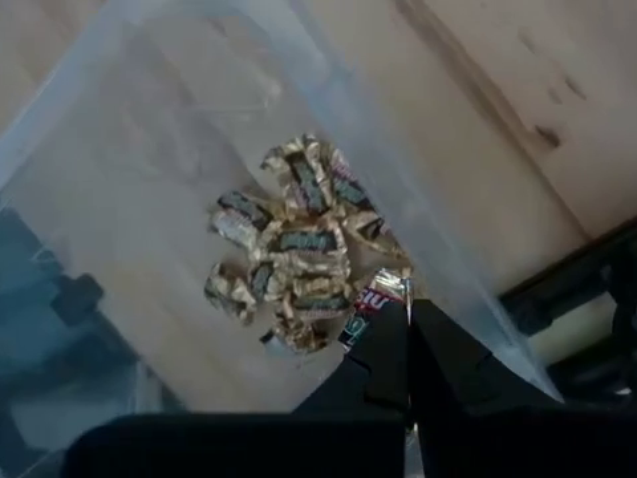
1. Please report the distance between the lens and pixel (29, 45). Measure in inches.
Close to 12.4 in.
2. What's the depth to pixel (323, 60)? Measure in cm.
Maybe 24.2 cm.
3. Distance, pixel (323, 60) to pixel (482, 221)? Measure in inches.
I'd say 5.0 in.
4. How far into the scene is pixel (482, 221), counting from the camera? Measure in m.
Estimated at 0.240 m.
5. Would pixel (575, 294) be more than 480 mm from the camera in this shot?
no
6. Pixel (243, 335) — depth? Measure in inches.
I'd estimate 13.0 in.
